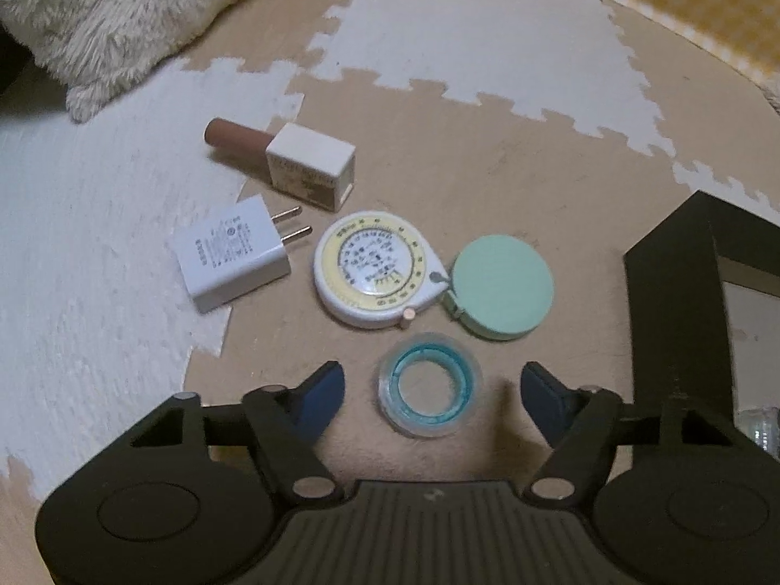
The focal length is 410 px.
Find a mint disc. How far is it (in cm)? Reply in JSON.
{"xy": [503, 287], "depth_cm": 18.2}
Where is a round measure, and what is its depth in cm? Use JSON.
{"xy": [375, 276], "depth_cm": 16.8}
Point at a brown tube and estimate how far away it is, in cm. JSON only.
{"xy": [234, 135], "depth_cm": 17.8}
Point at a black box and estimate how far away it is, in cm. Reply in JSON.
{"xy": [676, 291], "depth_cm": 16.8}
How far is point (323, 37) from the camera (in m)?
0.253
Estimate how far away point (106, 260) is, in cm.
15.9
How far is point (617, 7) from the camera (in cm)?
39.2
